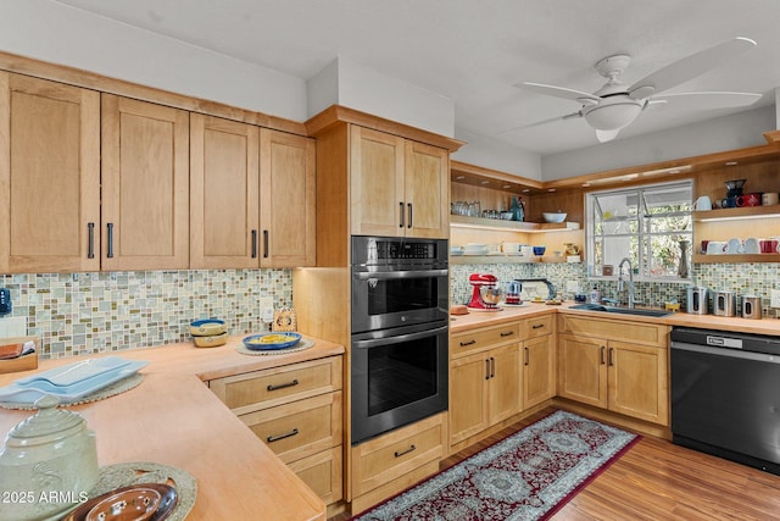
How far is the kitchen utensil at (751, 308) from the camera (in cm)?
315.4
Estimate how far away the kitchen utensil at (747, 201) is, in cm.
318.8
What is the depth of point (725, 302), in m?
3.26
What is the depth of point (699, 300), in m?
3.40
